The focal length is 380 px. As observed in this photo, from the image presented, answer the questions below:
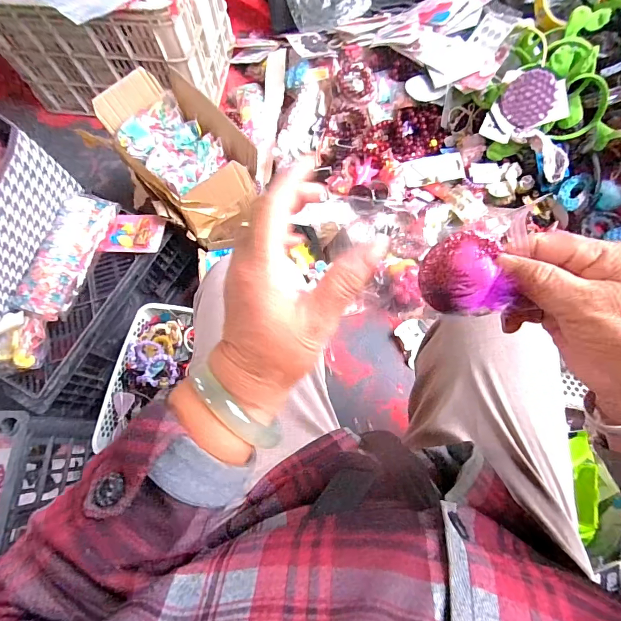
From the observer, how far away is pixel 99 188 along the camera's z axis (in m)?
1.03

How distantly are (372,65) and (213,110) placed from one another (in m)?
0.48

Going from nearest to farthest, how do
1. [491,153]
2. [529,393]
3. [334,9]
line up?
[529,393] → [491,153] → [334,9]

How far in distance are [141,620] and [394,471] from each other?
0.20m

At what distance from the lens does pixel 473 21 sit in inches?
35.49

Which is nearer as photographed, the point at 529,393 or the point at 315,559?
the point at 315,559

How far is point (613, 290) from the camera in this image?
20.0cm

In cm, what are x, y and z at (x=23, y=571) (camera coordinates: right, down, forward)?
(-16.0, 14.6, 21.2)

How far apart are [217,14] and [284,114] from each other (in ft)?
1.18

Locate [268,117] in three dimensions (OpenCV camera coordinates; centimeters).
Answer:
(-10.7, -49.3, 96.7)

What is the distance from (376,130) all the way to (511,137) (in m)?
0.29

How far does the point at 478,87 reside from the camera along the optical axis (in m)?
0.84

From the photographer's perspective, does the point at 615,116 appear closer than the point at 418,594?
No

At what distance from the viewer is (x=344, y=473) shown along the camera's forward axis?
12.69 inches

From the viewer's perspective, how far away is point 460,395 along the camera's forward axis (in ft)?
1.30

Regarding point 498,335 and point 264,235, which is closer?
point 264,235

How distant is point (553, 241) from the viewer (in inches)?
8.93

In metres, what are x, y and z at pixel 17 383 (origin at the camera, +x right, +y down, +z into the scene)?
(-0.504, 0.125, 0.651)

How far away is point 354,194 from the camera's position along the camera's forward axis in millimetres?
895

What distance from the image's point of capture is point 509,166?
87.5cm

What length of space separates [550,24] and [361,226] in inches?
23.67

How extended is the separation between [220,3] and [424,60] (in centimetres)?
57.0

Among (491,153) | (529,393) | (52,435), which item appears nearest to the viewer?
(529,393)
